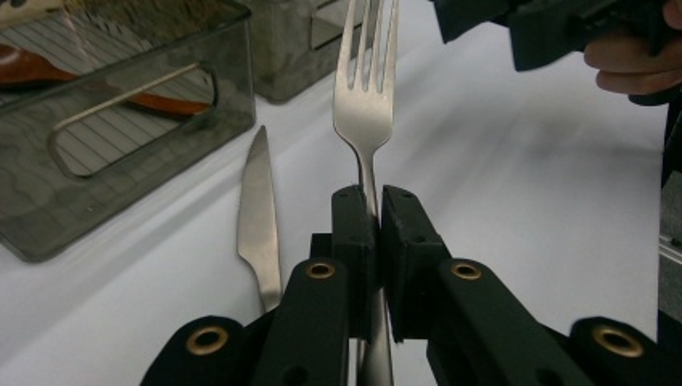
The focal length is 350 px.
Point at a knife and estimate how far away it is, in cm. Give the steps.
Position in the image: (256, 222)
Endpoints: (238, 220), (274, 218)
Span in pixels = √((274 - 238)² + (220 - 218)²) = 36 px
Physical span ≈ 1.9 cm
Depth = focal length × physical span / span in pixels = 350 × 1.9 / 36 = 18.5 cm
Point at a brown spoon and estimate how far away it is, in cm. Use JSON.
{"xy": [26, 69], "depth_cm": 23.7}
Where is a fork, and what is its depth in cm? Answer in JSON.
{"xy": [362, 98], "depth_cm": 13.0}
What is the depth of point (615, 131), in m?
0.29
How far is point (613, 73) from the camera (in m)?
0.21
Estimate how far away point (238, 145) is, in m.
0.23
